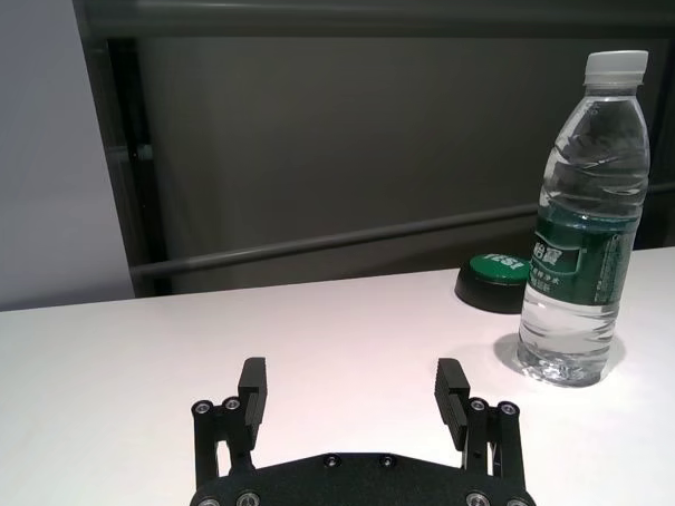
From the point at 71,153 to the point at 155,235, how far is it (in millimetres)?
431

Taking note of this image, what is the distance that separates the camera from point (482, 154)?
3.446 ft

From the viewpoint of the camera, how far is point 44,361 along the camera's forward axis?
35.8 centimetres

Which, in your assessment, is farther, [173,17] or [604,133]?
[173,17]

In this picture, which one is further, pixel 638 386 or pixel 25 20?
pixel 25 20

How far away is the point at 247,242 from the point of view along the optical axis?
911 millimetres

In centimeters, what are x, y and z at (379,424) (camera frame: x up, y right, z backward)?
(-11.3, 2.8, -28.9)

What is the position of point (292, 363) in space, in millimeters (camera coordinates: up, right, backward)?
(-90, -36, -355)

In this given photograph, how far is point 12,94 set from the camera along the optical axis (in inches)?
15.49

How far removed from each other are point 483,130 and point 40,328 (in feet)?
3.124

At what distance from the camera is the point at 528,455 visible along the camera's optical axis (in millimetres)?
262

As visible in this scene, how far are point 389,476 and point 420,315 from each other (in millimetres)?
329

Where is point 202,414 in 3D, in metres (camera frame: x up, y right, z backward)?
(-0.053, -0.044, -0.141)

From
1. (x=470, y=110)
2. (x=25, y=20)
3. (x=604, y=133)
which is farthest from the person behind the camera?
(x=470, y=110)

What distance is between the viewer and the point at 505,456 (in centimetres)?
13.0

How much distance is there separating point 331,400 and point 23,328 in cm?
31.4

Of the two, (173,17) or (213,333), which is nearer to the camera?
(213,333)

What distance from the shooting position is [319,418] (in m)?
0.294

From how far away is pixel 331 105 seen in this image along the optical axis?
87.8cm

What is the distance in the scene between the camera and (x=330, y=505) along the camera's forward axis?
0.095 m

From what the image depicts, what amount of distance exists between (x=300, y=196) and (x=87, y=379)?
634 millimetres

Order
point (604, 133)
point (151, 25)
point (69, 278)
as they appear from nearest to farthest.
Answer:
point (604, 133), point (69, 278), point (151, 25)

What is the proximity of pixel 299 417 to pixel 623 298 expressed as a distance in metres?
0.363
